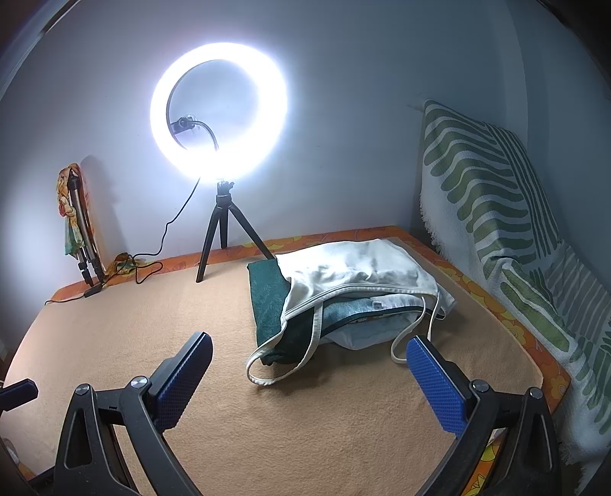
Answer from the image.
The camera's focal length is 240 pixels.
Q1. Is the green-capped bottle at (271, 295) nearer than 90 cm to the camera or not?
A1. no green-capped bottle in this image

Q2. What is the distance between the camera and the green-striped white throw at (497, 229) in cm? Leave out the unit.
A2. 42.4

